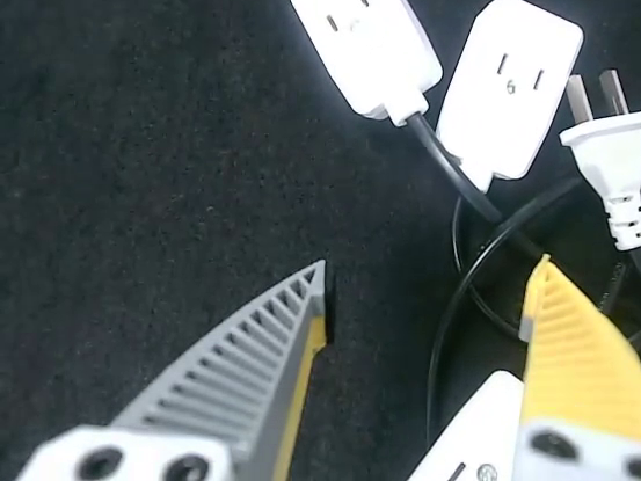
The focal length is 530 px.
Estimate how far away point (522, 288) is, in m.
0.162
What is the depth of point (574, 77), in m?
0.157
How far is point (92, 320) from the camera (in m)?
0.163
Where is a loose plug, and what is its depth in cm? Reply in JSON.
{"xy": [610, 151], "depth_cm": 14.9}
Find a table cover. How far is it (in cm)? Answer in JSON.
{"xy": [139, 99], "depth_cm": 17.5}
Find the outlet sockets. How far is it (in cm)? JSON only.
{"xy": [362, 30], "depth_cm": 15.7}
